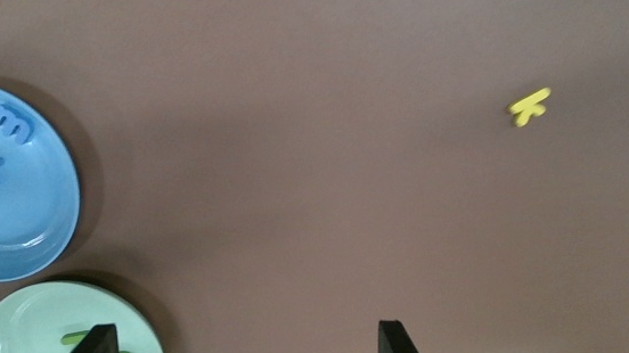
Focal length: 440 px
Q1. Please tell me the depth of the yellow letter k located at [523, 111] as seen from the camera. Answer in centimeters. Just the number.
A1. 39.0

